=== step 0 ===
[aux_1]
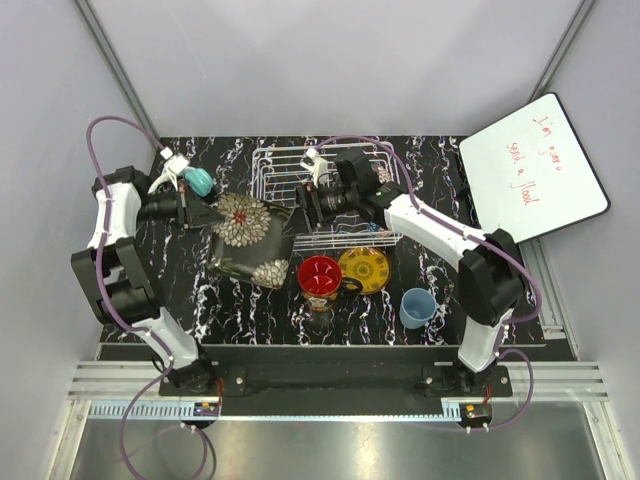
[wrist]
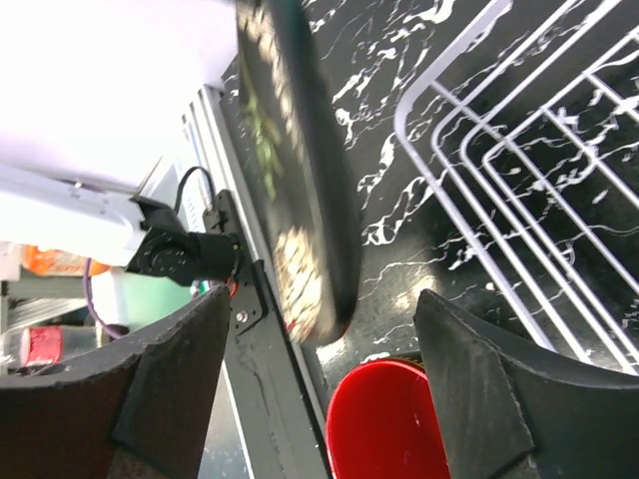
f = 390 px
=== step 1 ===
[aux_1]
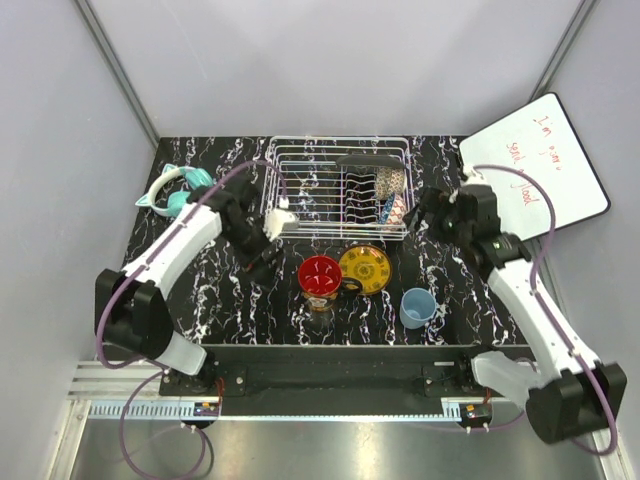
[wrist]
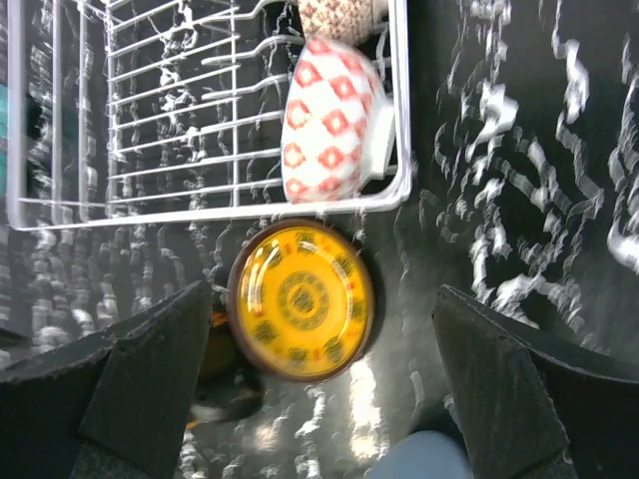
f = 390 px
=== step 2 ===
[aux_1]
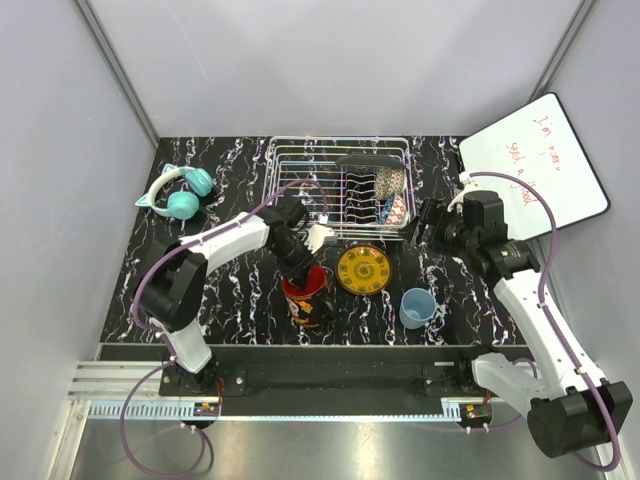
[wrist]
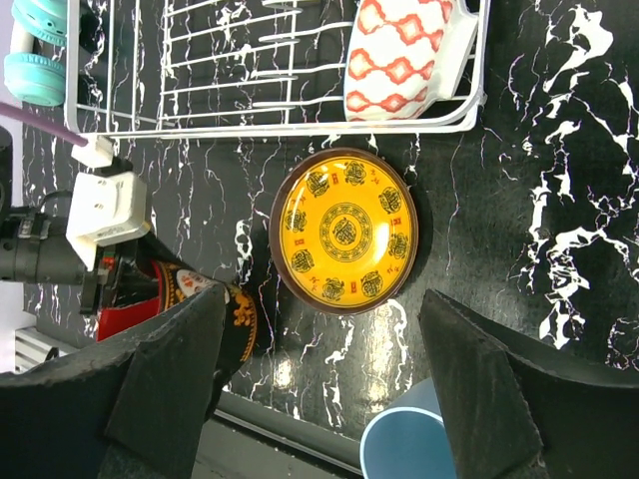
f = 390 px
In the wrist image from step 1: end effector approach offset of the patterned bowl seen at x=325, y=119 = 117 mm.
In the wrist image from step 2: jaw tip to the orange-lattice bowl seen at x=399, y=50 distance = 144 mm.
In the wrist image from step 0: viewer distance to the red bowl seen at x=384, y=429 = 283 mm.
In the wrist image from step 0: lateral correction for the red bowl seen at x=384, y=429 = Right by 46 mm.
